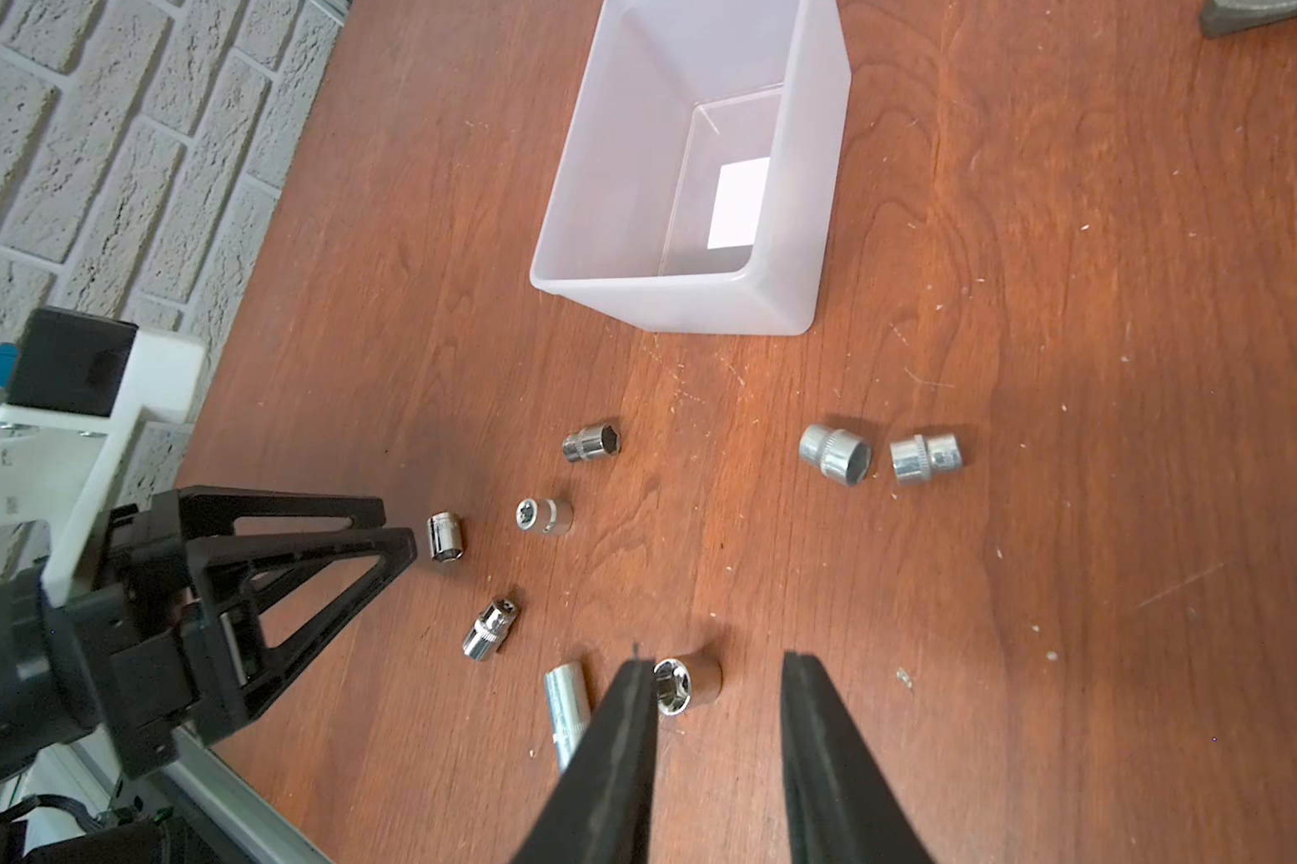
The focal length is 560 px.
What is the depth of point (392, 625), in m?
0.329
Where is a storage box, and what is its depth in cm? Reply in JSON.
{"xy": [691, 199], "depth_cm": 30.0}
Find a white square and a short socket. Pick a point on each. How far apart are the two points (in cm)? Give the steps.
White square: pixel (741, 182), depth: about 28.8 cm
Short socket: pixel (830, 449), depth: about 21.1 cm
Gap in the image plane: about 12.2 cm
Depth gap = 28.8 - 21.1 = 7.7 cm
Total distance = sqrt(gap in the image plane^2 + depth gap^2) = sqrt(12.2^2 + 7.7^2) = 14.4 cm
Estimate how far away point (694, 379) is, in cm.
27.1
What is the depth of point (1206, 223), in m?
0.188
